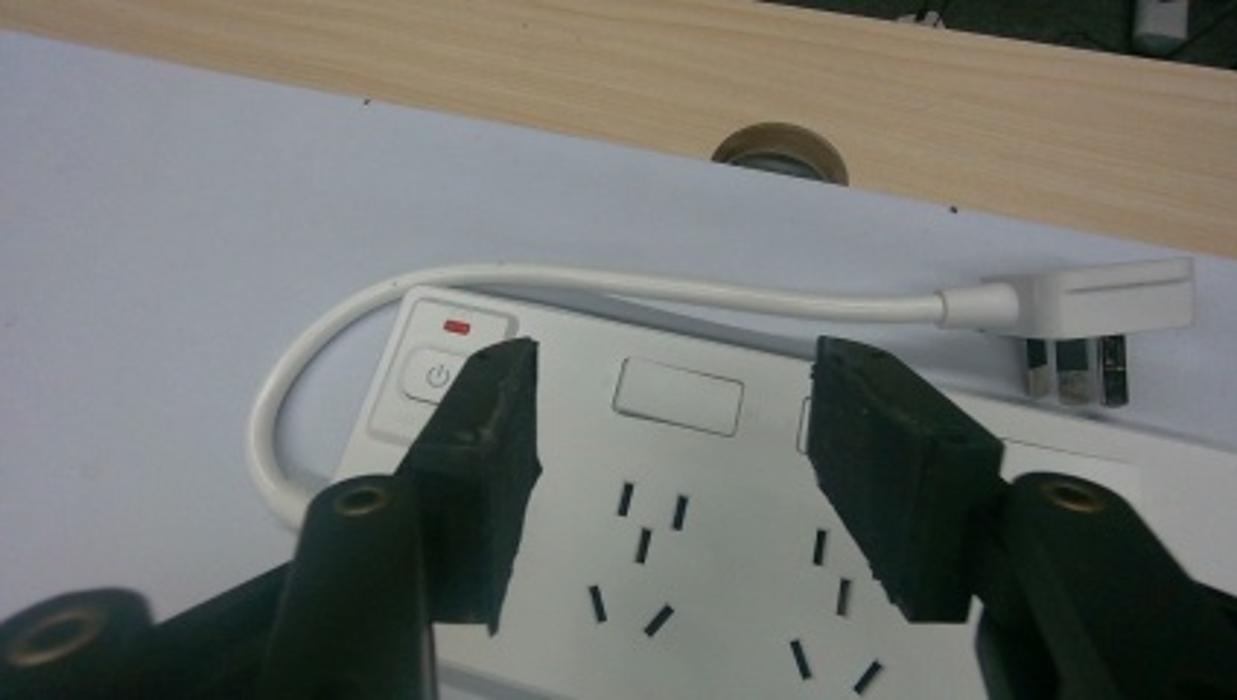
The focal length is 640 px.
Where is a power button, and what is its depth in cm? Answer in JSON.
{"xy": [430, 368], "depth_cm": 15.7}
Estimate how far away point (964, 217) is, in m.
0.19
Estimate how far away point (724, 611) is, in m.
0.14
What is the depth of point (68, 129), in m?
0.23
